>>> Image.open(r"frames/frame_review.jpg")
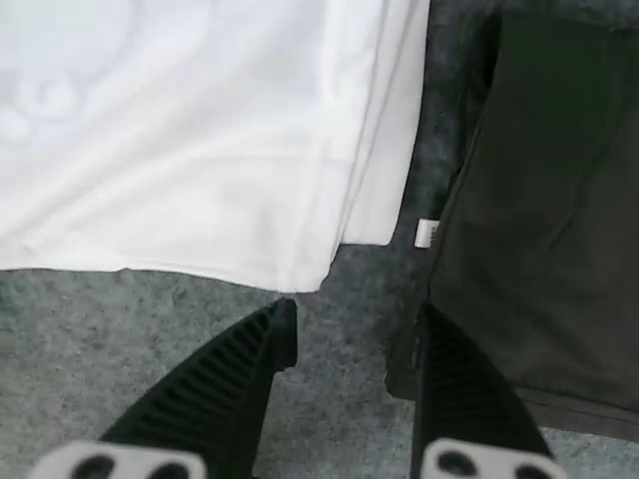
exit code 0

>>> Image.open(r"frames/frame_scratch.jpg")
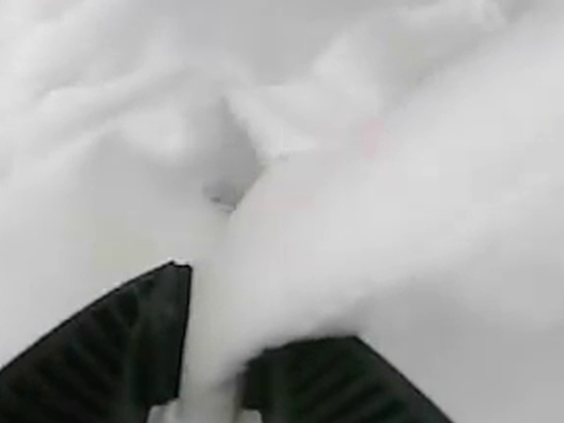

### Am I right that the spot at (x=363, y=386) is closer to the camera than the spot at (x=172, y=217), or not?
yes

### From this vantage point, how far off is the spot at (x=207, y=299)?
The spot at (x=207, y=299) sits about 12.2 centimetres away.

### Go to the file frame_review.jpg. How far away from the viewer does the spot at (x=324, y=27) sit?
Looks like 16.9 centimetres.

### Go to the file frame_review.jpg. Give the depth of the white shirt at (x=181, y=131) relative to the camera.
The camera is 18.6 centimetres from the white shirt at (x=181, y=131).

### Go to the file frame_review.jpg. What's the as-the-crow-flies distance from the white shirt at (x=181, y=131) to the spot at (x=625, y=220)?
Looks like 18.4 centimetres.

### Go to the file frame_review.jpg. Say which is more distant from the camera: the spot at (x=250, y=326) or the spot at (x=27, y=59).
The farther one is the spot at (x=27, y=59).

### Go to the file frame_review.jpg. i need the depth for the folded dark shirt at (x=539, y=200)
The depth is 17.3 centimetres.

